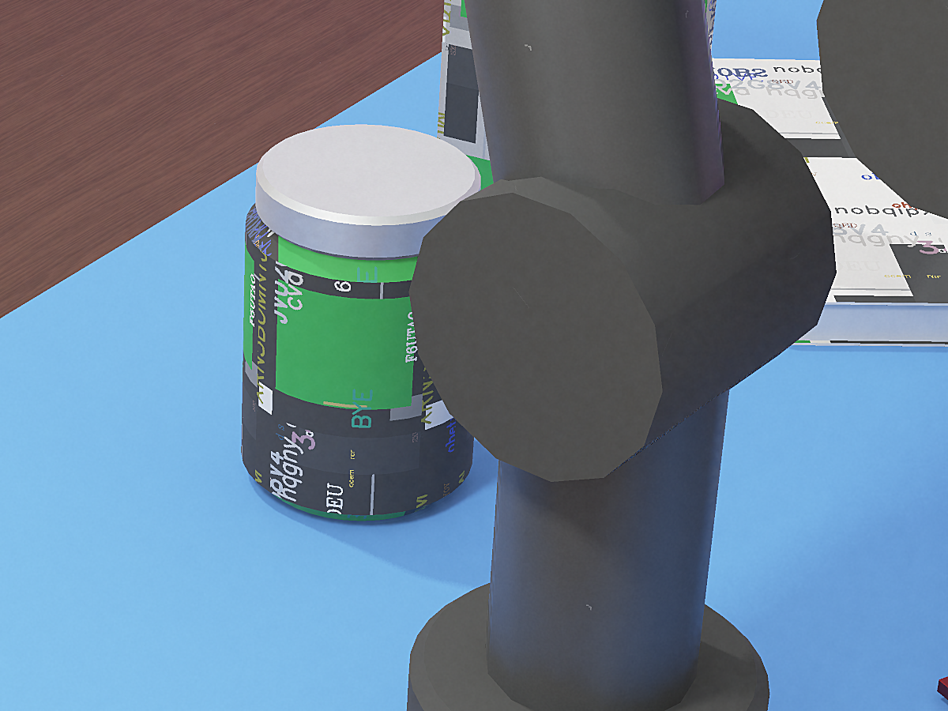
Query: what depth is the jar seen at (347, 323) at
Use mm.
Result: around 864mm
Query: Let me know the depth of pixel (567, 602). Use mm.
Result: around 742mm
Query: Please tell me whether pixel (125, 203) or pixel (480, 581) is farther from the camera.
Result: pixel (125, 203)
